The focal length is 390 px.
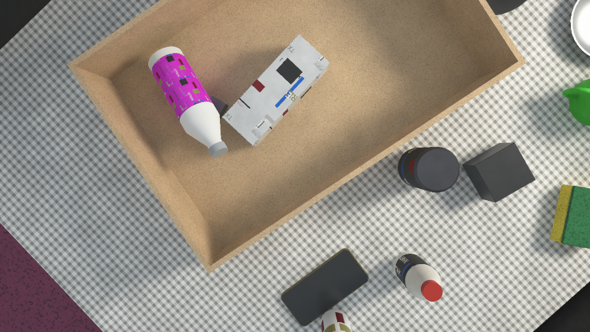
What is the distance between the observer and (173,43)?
73.0 cm

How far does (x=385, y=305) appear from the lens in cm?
74.4

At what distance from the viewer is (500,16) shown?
724mm

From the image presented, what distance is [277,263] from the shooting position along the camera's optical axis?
0.744 metres

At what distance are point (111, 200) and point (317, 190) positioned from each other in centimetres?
39.6

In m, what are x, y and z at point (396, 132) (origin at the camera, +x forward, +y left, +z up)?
(0.731, -0.189, 0.062)

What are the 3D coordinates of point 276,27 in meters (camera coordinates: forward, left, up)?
(0.727, 0.035, 0.257)

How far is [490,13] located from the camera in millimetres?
607

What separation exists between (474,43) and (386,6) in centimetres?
17.1

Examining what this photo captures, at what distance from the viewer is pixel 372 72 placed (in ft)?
2.387

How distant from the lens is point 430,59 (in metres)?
0.725

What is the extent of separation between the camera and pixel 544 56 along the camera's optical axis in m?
0.726

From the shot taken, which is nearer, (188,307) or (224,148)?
(224,148)

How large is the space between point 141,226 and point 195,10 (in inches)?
16.14

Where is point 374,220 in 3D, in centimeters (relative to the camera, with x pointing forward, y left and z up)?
(73.9, -15.0, -10.3)

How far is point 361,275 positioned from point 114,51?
1.923 ft

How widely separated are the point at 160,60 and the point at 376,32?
392mm

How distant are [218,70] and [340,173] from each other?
0.973 feet

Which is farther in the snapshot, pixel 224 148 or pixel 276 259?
pixel 276 259

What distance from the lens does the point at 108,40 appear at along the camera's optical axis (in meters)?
0.615

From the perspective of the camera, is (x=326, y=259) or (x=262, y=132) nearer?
(x=262, y=132)
